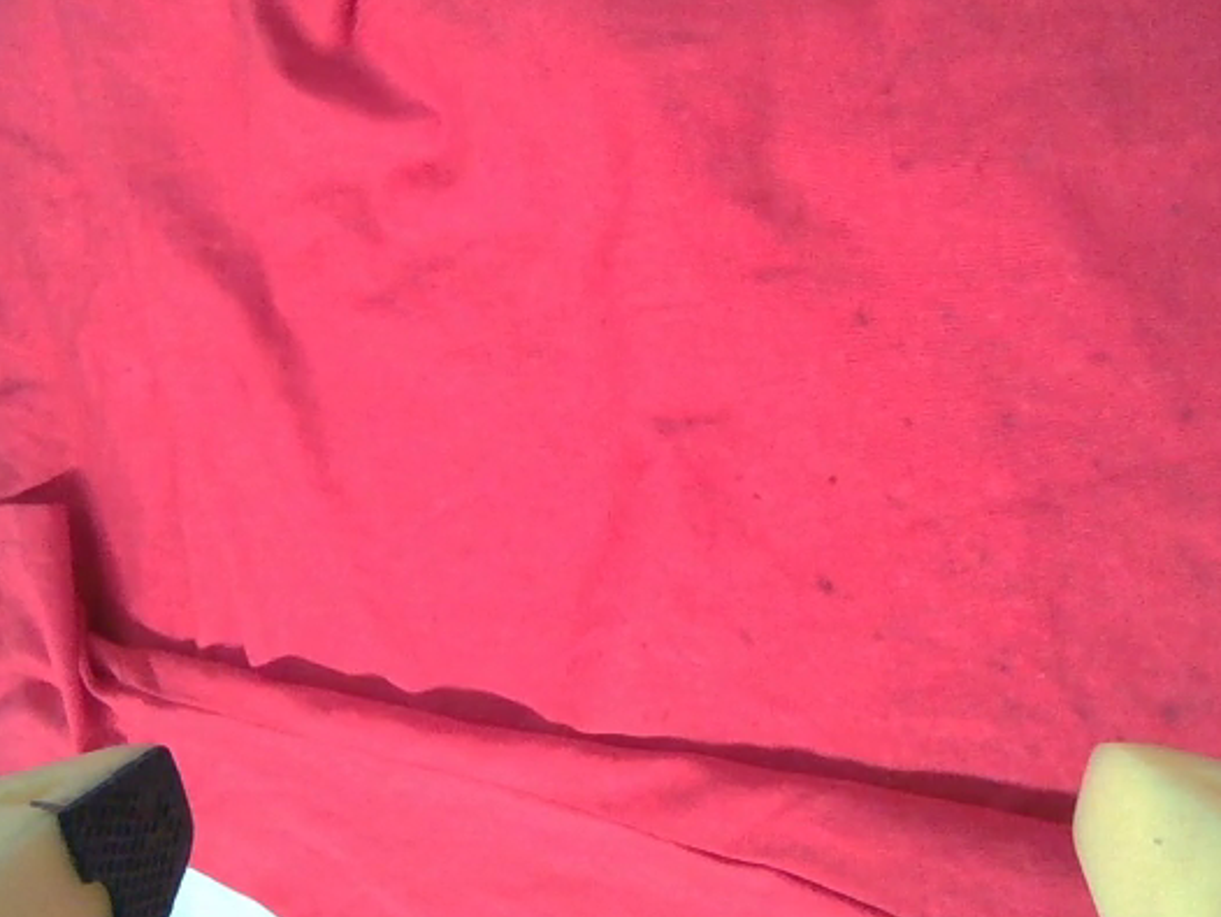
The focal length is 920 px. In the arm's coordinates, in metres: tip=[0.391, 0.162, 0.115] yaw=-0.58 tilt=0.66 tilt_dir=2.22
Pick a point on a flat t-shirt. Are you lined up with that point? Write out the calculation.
Flat t-shirt: pixel (697, 344)
Where the gripper would land if lowered vertically: (942, 529)
Offset right in the image ~ -0.054 m
Offset up in the image ~ 0.031 m
Image right, in the arm's axes = (cos(yaw), sin(yaw)) = (cos(-0.58), sin(-0.58)) = (0.836, -0.548)
Image up, in the arm's axes = (-sin(yaw), cos(yaw)) = (0.548, 0.836)
Move = offset right * image right + offset up * image up = -0.054 * (0.836, -0.548) + 0.031 * (0.548, 0.836) = (-0.028, 0.056) m
Target = tip + move = (0.391, 0.162) + (-0.028, 0.056) = (0.363, 0.218) m
Distance to move = sqrt((-0.028)**2 + 0.056**2) = 0.063 m
Lined up (within 0.02 m)? 0.063 >= 0.02, so no
